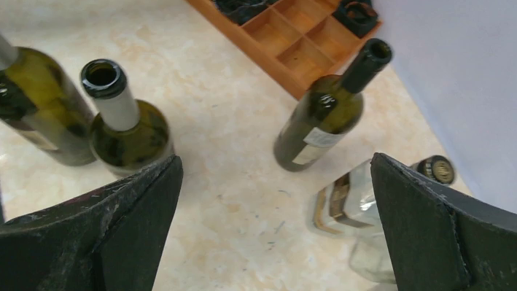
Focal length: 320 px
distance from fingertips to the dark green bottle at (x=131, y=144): 191 mm
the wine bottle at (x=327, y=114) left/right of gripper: right
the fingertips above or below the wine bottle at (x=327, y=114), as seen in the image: below
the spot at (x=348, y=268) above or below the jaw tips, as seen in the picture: below
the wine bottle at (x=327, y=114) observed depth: 359 mm
